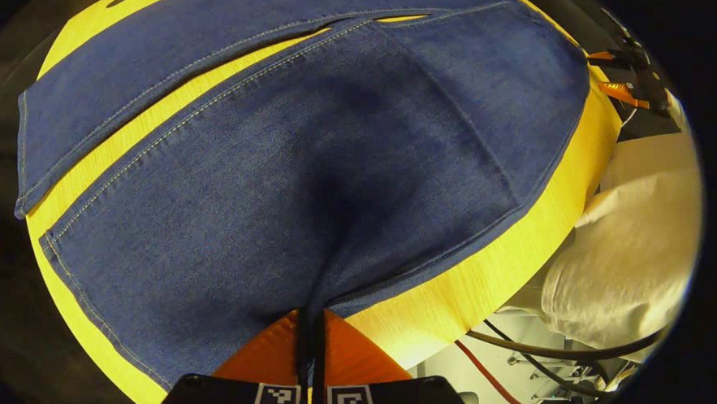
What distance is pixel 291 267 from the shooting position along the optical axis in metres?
0.12

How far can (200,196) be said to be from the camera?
11.9cm

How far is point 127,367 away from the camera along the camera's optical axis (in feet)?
0.29

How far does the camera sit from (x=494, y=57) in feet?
0.57

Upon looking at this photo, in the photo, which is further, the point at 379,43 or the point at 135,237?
the point at 379,43

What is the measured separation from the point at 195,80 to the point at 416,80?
14.7 centimetres

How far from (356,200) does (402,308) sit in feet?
0.24

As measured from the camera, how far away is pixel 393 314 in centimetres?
13.5

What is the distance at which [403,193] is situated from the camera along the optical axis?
14.1 centimetres

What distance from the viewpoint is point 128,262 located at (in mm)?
103

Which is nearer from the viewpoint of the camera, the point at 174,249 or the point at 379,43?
the point at 174,249

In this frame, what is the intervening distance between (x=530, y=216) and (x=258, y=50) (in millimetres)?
236

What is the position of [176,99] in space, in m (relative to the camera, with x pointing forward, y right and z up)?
(0.126, -0.114, 0.079)

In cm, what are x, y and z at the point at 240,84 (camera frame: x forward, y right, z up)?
(13.2, -6.8, 8.3)

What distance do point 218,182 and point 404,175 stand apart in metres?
0.10

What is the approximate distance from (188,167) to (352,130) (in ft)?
0.31

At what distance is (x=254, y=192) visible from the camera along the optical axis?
125 millimetres

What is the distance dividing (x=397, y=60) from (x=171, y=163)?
162mm

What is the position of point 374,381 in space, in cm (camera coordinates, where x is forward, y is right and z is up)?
(7.2, 0.9, -7.1)

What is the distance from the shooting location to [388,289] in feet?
0.43

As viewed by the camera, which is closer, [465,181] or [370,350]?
[370,350]
